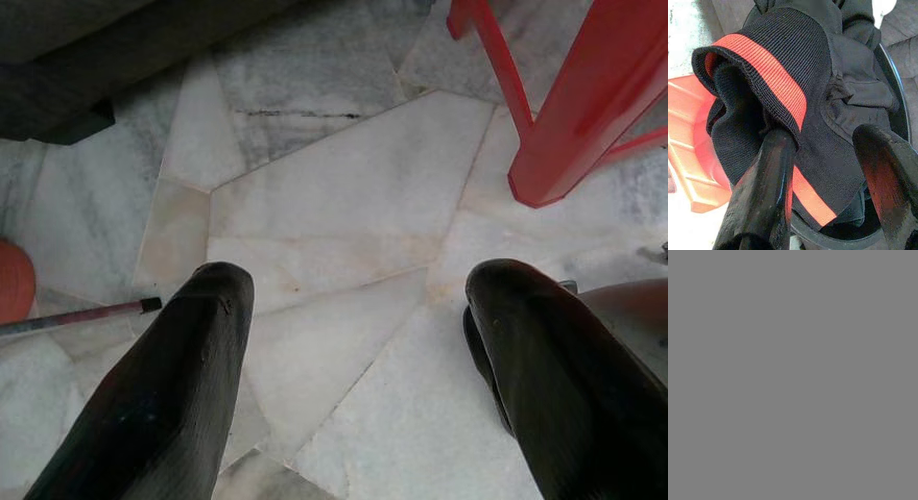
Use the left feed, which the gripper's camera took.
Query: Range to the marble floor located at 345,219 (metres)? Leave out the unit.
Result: 0.67
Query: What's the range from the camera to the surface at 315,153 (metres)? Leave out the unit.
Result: 0.70
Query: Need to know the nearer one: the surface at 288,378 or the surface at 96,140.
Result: surface at 288,378
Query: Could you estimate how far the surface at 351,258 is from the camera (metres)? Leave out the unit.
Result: 0.66
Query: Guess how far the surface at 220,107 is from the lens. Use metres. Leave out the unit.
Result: 0.75
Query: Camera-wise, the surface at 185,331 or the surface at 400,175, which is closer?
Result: surface at 185,331
